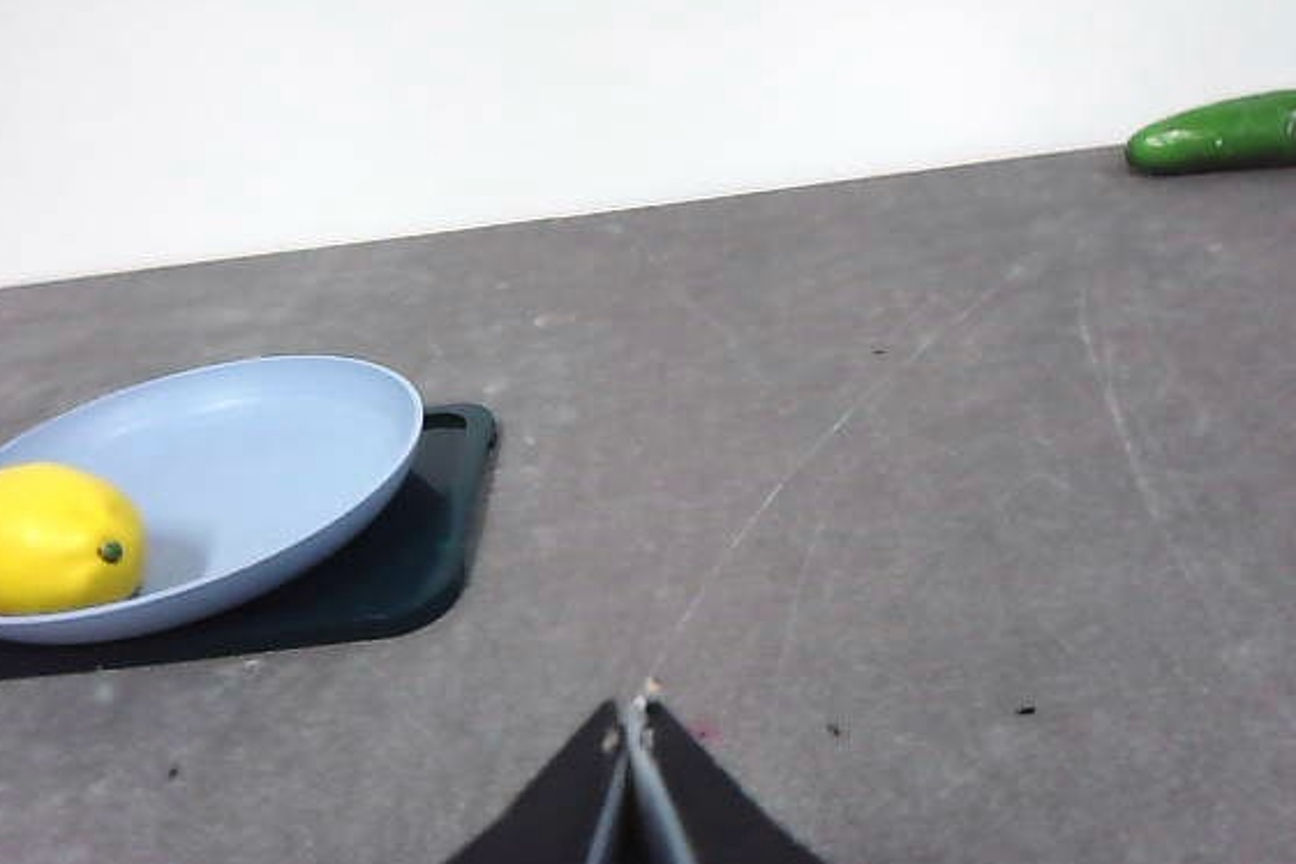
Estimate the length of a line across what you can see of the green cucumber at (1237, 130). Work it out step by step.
True size ≈ 4.1 cm
Edge pixels: (1235, 97), (1240, 169)
Apparent size = √((1240 - 1235)² + (169 - 97)²) = 72 px
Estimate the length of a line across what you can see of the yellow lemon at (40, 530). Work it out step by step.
True size ≈ 5.3 cm
Edge pixels: (40, 463), (40, 613)
Apparent size = 613 - 463 = 150 px
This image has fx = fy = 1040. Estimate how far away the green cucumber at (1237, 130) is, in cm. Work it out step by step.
Distance = focal length × true size / apparent size = 1040 × 4.1 / 72 = 59.2 cm
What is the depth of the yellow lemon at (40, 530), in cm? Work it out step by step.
Distance = focal length × true size / apparent size = 1040 × 5.3 / 150 = 36.7 cm
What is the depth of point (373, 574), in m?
0.387
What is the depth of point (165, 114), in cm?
72.0
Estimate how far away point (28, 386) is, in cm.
60.4
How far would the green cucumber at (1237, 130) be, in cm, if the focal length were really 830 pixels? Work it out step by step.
Distance = focal length × true size / apparent size = 830 × 4.1 / 72 = 47.3 cm
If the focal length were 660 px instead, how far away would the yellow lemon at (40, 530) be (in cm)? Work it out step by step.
Distance = focal length × true size / apparent size = 660 × 5.3 / 150 = 23.3 cm
